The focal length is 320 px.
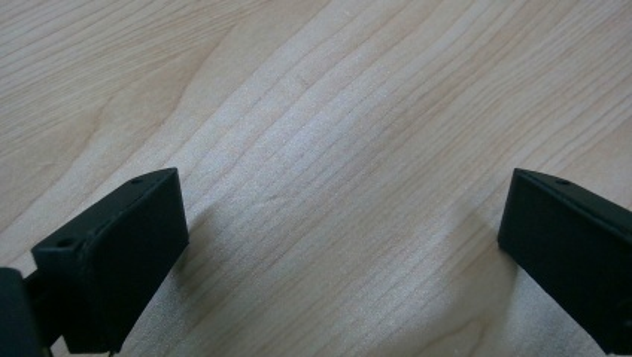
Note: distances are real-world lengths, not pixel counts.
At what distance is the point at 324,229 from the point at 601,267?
63 mm

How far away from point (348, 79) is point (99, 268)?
0.097 metres

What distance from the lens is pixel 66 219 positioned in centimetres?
9.8

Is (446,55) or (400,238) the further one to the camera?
(446,55)

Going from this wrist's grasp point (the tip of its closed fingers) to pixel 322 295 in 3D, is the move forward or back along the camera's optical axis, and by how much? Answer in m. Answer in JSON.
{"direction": "back", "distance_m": 0.018}

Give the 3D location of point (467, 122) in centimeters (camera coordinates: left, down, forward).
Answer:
(-5.3, -2.0, 11.3)

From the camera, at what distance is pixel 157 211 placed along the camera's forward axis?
7.2cm

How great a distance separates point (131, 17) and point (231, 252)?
111mm

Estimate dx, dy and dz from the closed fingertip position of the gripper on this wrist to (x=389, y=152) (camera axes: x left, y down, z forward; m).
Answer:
(-0.020, -0.004, 0.000)

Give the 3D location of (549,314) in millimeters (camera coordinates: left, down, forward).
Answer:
(-64, 37, 87)

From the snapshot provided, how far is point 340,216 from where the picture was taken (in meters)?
0.099

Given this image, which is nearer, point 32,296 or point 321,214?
point 32,296

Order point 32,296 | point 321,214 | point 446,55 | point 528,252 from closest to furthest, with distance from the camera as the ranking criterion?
point 32,296, point 528,252, point 321,214, point 446,55

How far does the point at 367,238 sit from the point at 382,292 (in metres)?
0.015

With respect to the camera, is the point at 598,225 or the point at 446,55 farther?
the point at 446,55

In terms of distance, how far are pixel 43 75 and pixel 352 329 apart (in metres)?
0.142

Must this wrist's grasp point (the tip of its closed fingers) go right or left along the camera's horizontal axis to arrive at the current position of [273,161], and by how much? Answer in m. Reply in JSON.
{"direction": "left", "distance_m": 0.019}

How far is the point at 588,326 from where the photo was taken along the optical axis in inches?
2.52

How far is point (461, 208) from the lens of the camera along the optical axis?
10.0 centimetres

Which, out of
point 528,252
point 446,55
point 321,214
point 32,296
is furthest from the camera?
point 446,55

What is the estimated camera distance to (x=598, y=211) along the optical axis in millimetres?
62

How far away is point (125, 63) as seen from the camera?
0.123 metres

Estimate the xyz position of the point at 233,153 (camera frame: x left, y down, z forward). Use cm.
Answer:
(2.7, -0.8, 10.7)

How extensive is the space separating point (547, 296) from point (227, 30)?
14.3cm

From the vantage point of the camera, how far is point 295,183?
10.3cm

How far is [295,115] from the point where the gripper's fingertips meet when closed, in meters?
0.022

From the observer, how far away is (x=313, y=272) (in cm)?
9.2
